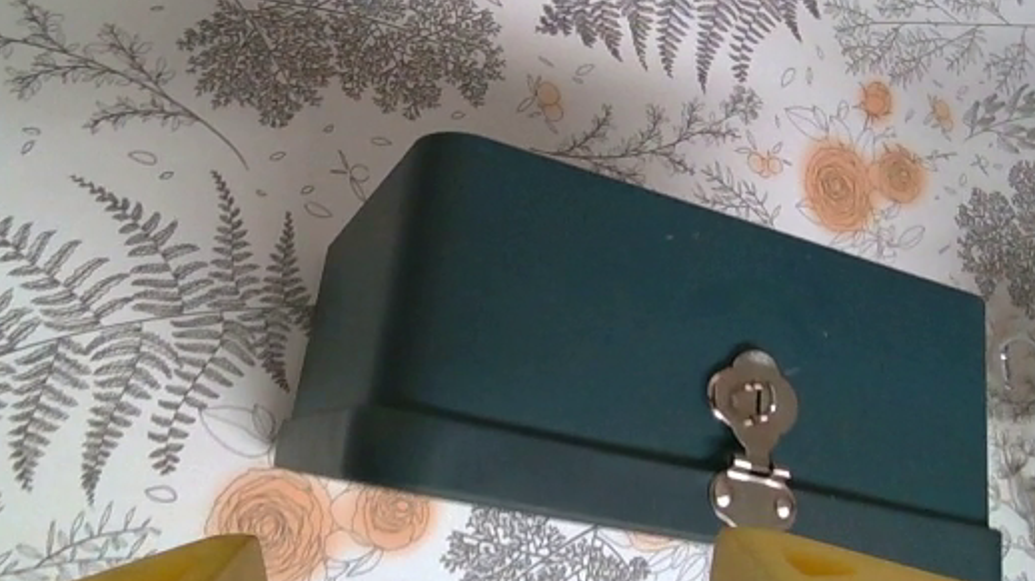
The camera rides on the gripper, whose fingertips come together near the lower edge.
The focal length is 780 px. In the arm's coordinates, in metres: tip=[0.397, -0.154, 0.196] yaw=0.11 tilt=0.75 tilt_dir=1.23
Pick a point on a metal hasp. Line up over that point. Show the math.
Metal hasp: at (752, 394)
Going straight down, the gripper lands at: (287, 490)
Offset right in the image ≈ 0.084 m
Offset up in the image ≈ 0.025 m
Image right, in the arm's axes = (cos(yaw), sin(yaw)) = (cos(0.11), sin(0.11)) = (0.994, 0.110)
Image up, in the arm's axes = (-sin(yaw), cos(yaw)) = (-0.110, 0.994)
Move = offset right * image right + offset up * image up = 0.084 * (0.994, 0.110) + 0.025 * (-0.110, 0.994) = (0.081, 0.034) m
Target = tip + move = (0.397, -0.154) + (0.081, 0.034) = (0.478, -0.120) m
Length of the move = sqrt(0.081^2 + 0.034^2) = 0.088 m
Lined up before moving (within 0.02 m)? 0.088 >= 0.02, so no
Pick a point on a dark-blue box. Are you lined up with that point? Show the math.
Dark-blue box: at (530, 318)
Going straight down, the gripper lands at: (287, 490)
Offset right in the image ≈ 0.031 m
Offset up in the image ≈ 0.040 m
Image right, in the arm's axes = (cos(yaw), sin(yaw)) = (cos(0.11), sin(0.11)) = (0.994, 0.110)
Image up, in the arm's axes = (-sin(yaw), cos(yaw)) = (-0.110, 0.994)
Move = offset right * image right + offset up * image up = 0.031 * (0.994, 0.110) + 0.040 * (-0.110, 0.994) = (0.026, 0.043) m
Target = tip + move = (0.397, -0.154) + (0.026, 0.043) = (0.423, -0.111) m
Length of the move = sqrt(0.026^2 + 0.043^2) = 0.050 m
Lined up (within 0.02 m)? 0.050 >= 0.02, so no
